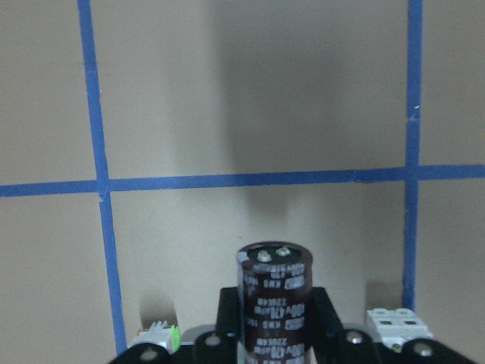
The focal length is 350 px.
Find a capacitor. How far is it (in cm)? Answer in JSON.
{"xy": [275, 268], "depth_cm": 13.2}
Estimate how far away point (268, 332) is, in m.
0.13
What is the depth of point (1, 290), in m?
0.29
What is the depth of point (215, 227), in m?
0.27
